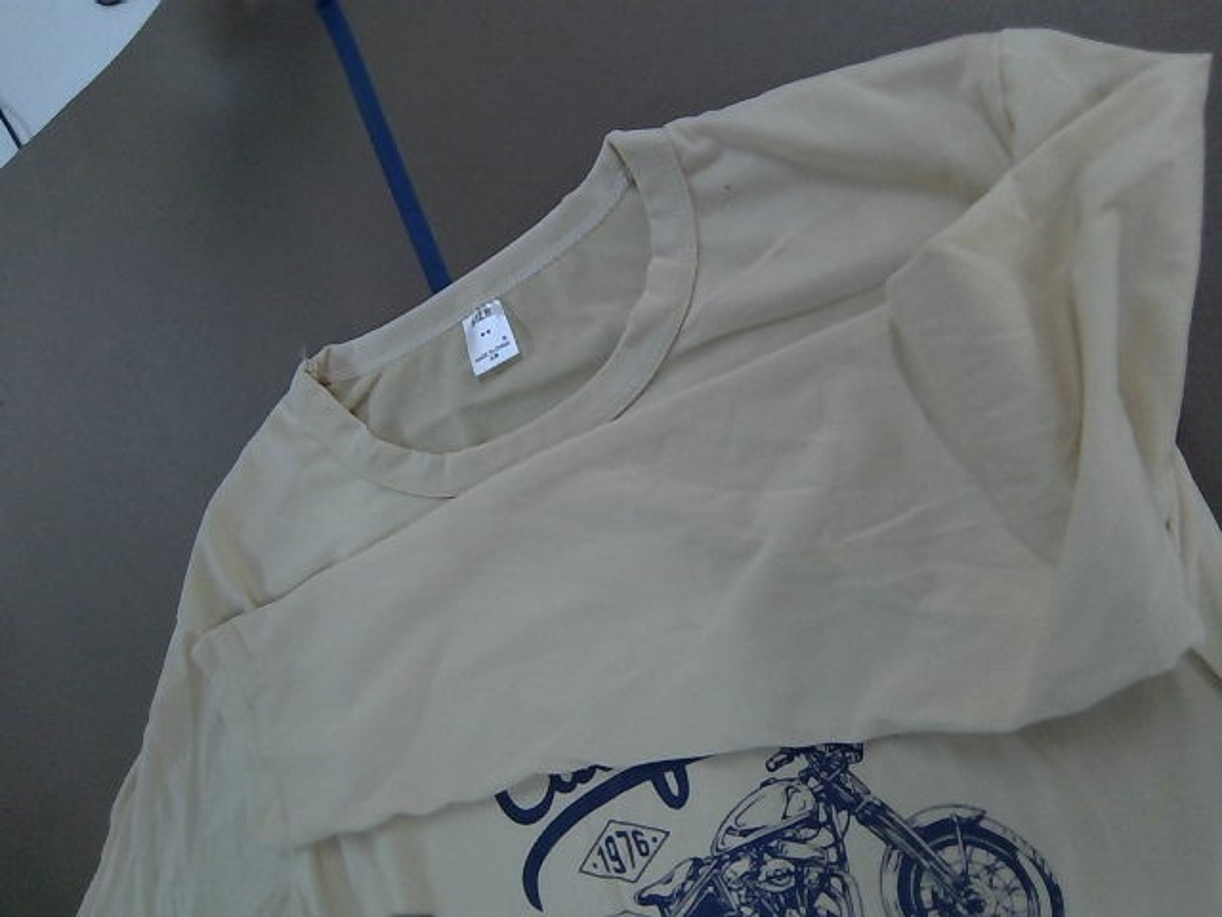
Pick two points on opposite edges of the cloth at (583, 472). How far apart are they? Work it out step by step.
True size ≈ 36.2 cm
Endpoints: (231, 472), (1188, 472)
Size in pixels = 1188 − 231 = 957 px
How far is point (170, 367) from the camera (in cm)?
42.2
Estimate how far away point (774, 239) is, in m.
0.303
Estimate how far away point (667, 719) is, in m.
0.313
